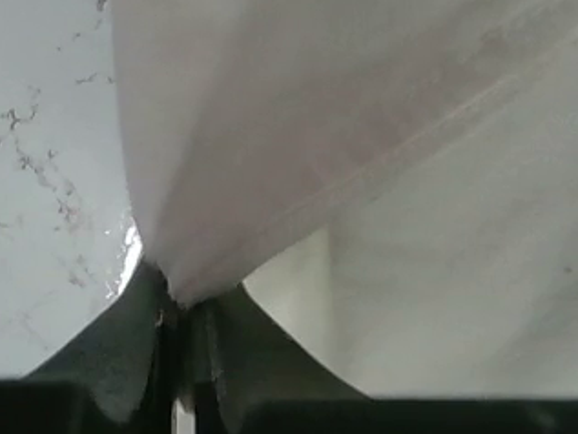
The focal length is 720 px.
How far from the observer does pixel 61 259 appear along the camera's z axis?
189mm

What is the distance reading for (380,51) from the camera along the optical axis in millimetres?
139

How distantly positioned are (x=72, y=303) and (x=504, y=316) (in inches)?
4.47

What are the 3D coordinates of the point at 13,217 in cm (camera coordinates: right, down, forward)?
(-7.3, 0.0, 18.2)

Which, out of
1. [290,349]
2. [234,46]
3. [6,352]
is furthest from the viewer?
[6,352]

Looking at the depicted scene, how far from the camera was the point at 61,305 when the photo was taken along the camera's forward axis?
200mm

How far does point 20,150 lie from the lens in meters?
0.168

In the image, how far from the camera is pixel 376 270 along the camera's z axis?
171 mm

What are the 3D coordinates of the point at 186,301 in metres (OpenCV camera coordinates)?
(-0.015, 0.013, 0.107)

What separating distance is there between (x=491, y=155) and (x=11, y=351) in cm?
15.4

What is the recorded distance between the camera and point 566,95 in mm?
140

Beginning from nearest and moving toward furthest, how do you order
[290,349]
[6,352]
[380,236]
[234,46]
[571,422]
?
[571,422]
[290,349]
[234,46]
[380,236]
[6,352]

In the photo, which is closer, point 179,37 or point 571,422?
point 571,422

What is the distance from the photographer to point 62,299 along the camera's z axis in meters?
0.199

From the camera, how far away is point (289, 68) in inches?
5.68

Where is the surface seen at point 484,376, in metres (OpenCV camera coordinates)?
(0.048, 0.039, 0.188)

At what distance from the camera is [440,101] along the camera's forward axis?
0.142m

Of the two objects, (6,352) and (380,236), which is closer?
(380,236)

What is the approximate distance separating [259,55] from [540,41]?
5.2 centimetres

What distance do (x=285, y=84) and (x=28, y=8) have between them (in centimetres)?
5.7

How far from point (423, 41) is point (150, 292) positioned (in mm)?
69

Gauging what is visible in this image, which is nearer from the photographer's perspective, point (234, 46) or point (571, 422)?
point (571, 422)

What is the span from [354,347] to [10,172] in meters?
0.098
